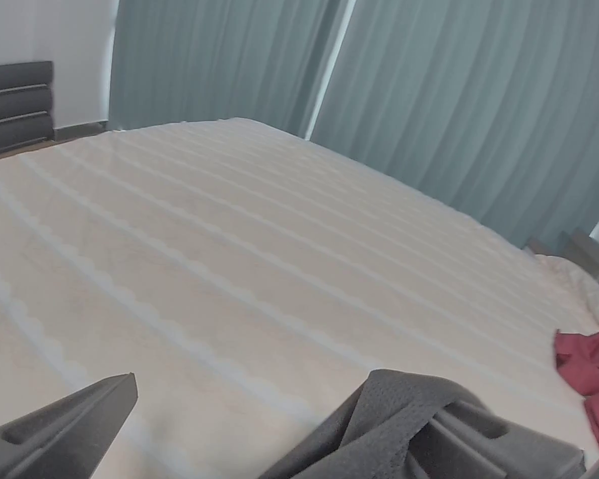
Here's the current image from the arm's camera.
Operator: Find the real distance, not the image one, between point (468, 265) and point (384, 136).
Robot: Approximately 0.938 meters
Operator: How far back from the lens is point (384, 136)?
Robot: Approximately 1.290 meters
Operator: For point (121, 247) and point (248, 113), whose distance to the camera is larger?
Robot: Point (248, 113)
Operator: What distance separates point (347, 229) from the camera?
Robot: Approximately 0.464 meters
